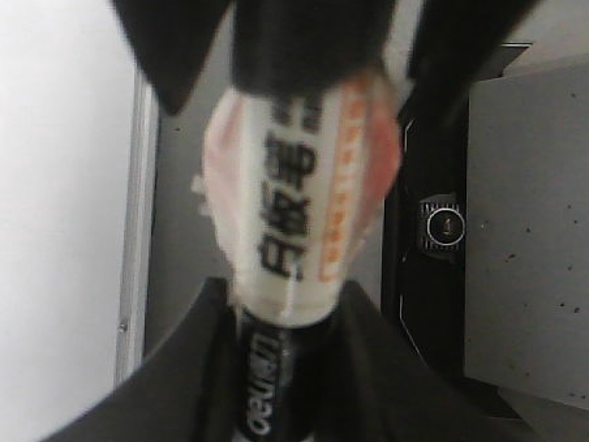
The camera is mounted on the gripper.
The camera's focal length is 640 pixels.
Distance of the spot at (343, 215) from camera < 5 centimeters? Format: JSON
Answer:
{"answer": false}
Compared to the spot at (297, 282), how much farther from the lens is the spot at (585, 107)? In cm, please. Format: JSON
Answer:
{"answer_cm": 49.9}
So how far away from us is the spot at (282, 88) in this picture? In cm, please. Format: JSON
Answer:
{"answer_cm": 7.5}
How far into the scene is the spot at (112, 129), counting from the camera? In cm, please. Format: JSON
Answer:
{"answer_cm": 35.1}
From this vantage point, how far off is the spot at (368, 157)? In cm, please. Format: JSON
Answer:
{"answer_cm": 8.5}
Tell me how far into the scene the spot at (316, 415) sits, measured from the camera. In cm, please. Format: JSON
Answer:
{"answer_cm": 11.3}
